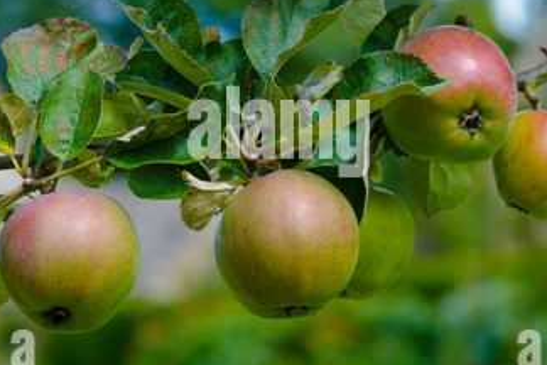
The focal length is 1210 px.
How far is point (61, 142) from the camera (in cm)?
58.9
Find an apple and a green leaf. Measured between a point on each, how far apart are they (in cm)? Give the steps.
Apple: pixel (287, 244), depth ~ 57.1 cm
Green leaf: pixel (377, 85), depth ~ 58.2 cm
Difference across the image ~ 8.7 cm
Depth difference = 58.2 - 57.1 = 1.1 cm
Distance = sqrt(difference across the image**2 + depth difference**2) = sqrt(8.7**2 + 1.1**2) = 8.8 cm
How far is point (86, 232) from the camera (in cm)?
57.7
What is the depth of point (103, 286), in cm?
58.3
